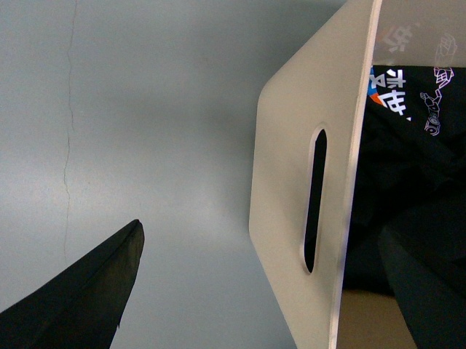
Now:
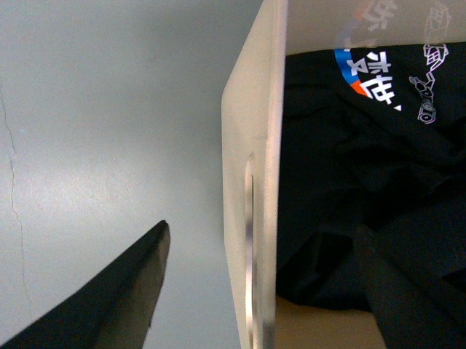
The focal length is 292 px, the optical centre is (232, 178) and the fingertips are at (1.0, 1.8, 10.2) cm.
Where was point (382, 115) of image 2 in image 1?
[396, 123]
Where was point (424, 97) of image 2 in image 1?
[431, 111]
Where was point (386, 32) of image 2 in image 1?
[404, 54]
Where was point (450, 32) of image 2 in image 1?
[456, 58]
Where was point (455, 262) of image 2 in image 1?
[454, 250]
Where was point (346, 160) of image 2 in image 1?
[363, 159]
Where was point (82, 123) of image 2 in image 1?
[133, 111]
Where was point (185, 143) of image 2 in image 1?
[220, 137]
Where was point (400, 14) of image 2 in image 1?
[417, 39]
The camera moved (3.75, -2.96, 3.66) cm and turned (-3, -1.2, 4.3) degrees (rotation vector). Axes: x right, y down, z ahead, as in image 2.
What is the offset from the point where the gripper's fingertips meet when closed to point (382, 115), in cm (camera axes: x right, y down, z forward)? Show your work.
Match in image 1: (396, 123)
Lens distortion: small
Corrected for the turn = (396, 123) rotated by (3, 1.2, -4.3) degrees = (401, 93)
Parallax in y = 93 - 115 = -22 px
Pixels from centre = 93 - 178 = -85 px
Depth = (focal length · move down - pixels from centre · move ahead) / parallax = (292 · (-2.96) - (-85) · 3.66) / (-22) = (-864.32 - (-311.1)) / (-22) = -553.22 / (-22) = 25.1 cm
Right of the camera = (x - centre x) · depth / focal length = (382 - 232) · 25.1 / 292 = 12.9 cm
Down from the camera = (y - centre y) · depth / focal length = (115 - 178) · 25.1 / 292 = -5.4 cm
From the fingertips = (right, down, depth) - fingertips = (12.9, -5.4, 25.1) - (1.0, 1.8, 10.2) = (11.9, -7.2, 14.9) cm
If I closed now, would that point be between the fingertips? no
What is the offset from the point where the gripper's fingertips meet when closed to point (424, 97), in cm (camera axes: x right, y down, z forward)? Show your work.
Match in image 1: (431, 111)
Lens distortion: small
Corrected for the turn = (431, 111) rotated by (3, 1.2, -4.3) degrees = (437, 78)
Parallax in y = 78 - 97 = -19 px
Pixels from centre = 78 - 178 = -100 px
Depth = (focal length · move down - pixels from centre · move ahead) / parallax = (292 · (-2.96) - (-100) · 3.66) / (-19) = (-864.32 - (-366)) / (-19) = -498.32 / (-19) = 26.2 cm
Right of the camera ≈ 17.4 cm
Down from the camera ≈ -7.5 cm
From the fingertips = (right, down, depth) - fingertips = (17.4, -7.5, 26.2) - (1.0, 1.8, 10.2) = (16.4, -9.3, 16.0) cm
If I closed now, would that point be between the fingertips? no
